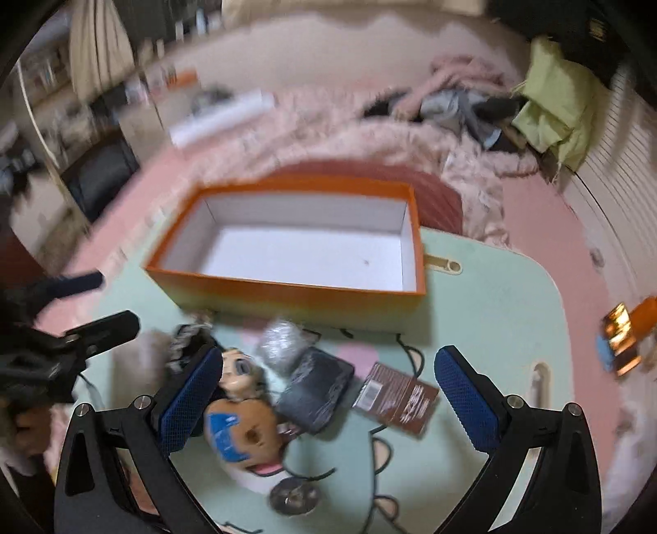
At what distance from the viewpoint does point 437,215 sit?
0.994ft

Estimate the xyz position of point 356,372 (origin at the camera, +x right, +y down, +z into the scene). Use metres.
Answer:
(0.024, 0.079, 0.196)

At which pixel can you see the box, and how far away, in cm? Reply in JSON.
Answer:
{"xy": [287, 296], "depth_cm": 18.2}

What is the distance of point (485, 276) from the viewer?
242 millimetres

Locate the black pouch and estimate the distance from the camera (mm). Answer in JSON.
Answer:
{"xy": [316, 386], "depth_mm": 165}

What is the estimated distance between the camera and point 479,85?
0.64 m

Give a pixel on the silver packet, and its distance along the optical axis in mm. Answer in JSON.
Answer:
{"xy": [281, 341], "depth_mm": 185}

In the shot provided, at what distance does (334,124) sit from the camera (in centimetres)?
78.8

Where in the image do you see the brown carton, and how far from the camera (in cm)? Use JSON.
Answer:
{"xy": [393, 396], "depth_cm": 16.3}

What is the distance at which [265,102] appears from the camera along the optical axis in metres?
0.94

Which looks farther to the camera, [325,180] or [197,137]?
[197,137]

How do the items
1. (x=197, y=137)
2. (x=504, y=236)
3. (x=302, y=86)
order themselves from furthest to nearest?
(x=302, y=86) → (x=197, y=137) → (x=504, y=236)

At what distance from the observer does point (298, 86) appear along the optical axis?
1.07m

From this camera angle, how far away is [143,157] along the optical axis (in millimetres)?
1139

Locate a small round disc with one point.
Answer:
(294, 496)

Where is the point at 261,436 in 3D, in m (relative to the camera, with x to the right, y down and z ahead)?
(-0.045, 0.110, 0.144)

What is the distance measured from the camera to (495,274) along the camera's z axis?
0.795ft

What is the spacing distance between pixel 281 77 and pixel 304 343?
4.670 feet

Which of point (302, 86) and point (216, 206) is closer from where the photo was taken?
point (216, 206)

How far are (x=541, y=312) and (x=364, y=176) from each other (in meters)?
0.29

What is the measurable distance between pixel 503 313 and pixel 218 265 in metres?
0.32

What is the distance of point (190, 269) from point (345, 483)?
263 mm
